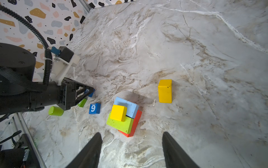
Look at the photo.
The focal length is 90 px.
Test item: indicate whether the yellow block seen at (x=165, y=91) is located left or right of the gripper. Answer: With the gripper as reference, the yellow block seen at (x=165, y=91) sits to the right.
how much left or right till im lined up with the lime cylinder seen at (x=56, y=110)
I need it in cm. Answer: The arm's lateral step to align the jaws with the lime cylinder seen at (x=56, y=110) is 27.5 centimetres to the left.
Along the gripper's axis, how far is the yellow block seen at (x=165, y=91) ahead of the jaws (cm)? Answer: The yellow block seen at (x=165, y=91) lies ahead of the gripper tips, along the gripper axis, by 12.4 centimetres.
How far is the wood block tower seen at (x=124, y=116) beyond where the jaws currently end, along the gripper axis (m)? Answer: The approach-axis offset between the TCP and the wood block tower seen at (x=124, y=116) is 0.091 metres.
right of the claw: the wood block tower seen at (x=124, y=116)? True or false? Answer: False
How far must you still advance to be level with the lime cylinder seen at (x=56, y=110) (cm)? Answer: Along the gripper's pointing direction, the lime cylinder seen at (x=56, y=110) lies ahead of the fingertips by 20.6 centimetres.
